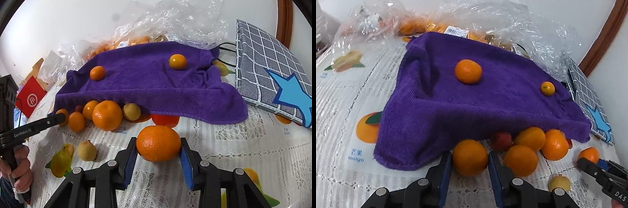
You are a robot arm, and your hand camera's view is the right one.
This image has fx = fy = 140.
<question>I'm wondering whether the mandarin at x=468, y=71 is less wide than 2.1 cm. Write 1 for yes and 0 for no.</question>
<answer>0</answer>
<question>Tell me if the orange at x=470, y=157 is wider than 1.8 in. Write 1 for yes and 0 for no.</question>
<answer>0</answer>
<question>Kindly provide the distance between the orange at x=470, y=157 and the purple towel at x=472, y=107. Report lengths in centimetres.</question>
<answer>4.6</answer>
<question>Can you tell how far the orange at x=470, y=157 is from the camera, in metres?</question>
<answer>0.109</answer>
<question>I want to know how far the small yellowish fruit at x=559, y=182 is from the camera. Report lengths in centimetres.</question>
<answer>12.8</answer>
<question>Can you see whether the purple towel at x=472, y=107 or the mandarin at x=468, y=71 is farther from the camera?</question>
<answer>mandarin</answer>
